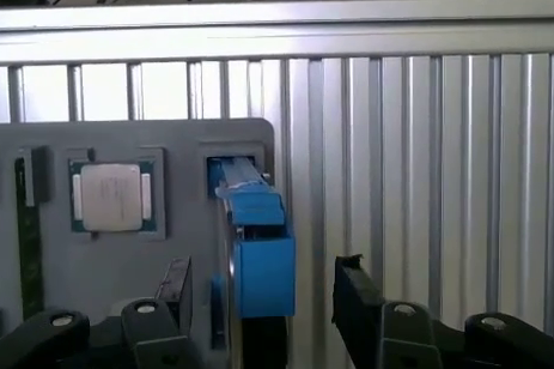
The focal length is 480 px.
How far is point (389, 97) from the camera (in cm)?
31.9
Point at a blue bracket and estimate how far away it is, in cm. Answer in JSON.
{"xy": [265, 245], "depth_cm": 15.8}
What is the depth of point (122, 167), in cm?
30.0
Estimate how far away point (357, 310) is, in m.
0.128
